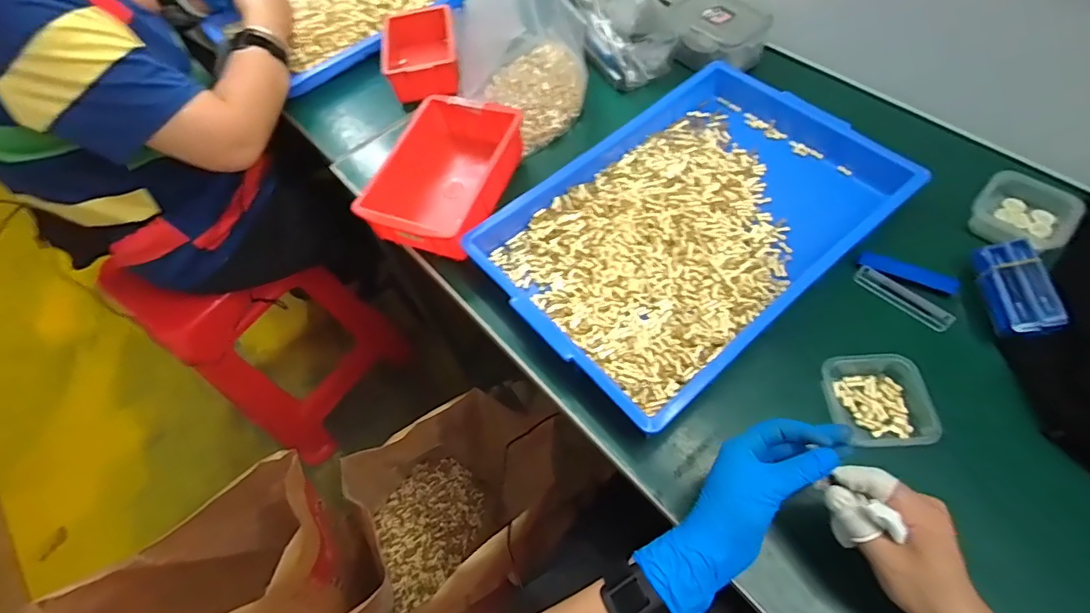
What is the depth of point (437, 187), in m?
0.59
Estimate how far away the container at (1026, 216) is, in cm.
53.9
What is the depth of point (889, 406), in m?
0.45
